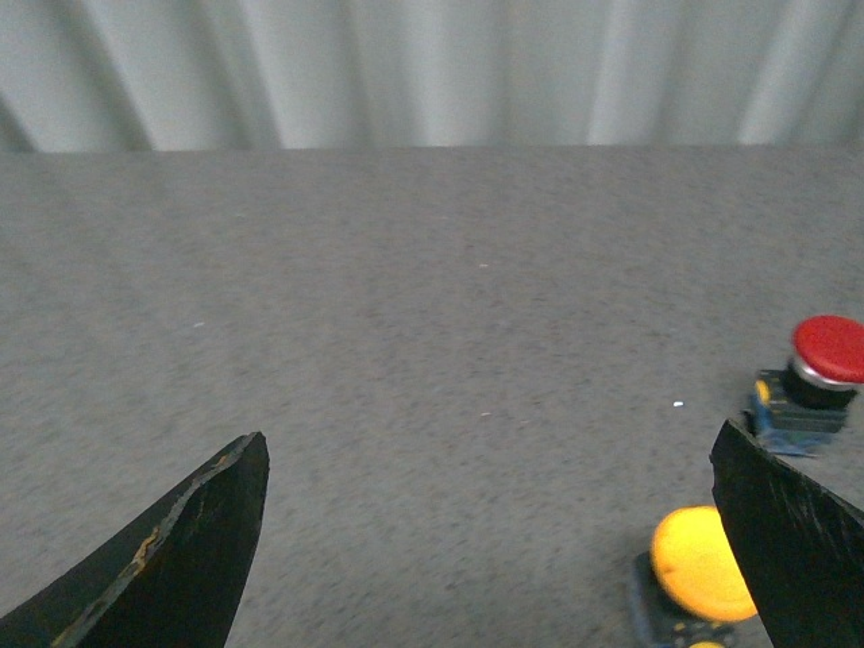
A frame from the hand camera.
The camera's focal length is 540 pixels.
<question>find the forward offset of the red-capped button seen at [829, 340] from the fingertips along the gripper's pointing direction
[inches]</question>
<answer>5.1 inches</answer>
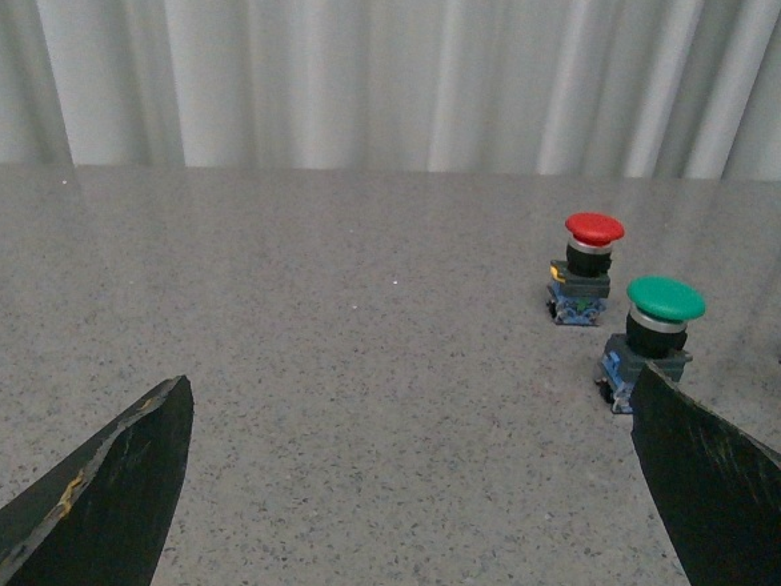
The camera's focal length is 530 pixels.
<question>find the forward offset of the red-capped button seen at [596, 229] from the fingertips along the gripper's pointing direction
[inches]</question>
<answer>9.5 inches</answer>
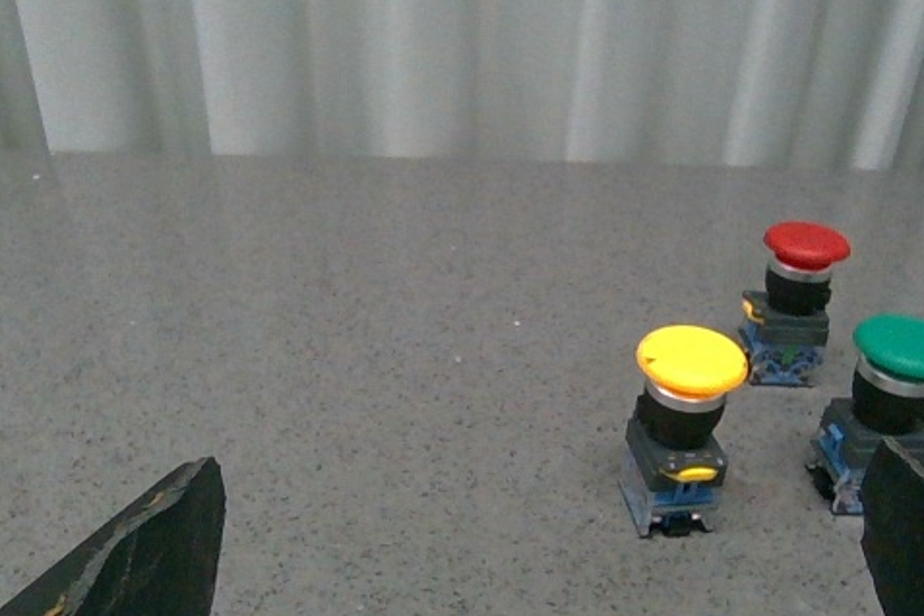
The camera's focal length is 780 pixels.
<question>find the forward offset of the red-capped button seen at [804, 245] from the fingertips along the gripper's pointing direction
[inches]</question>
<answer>9.6 inches</answer>
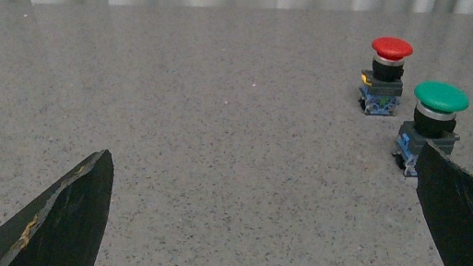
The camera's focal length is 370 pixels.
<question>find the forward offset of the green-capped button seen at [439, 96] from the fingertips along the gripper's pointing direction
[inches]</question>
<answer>6.2 inches</answer>
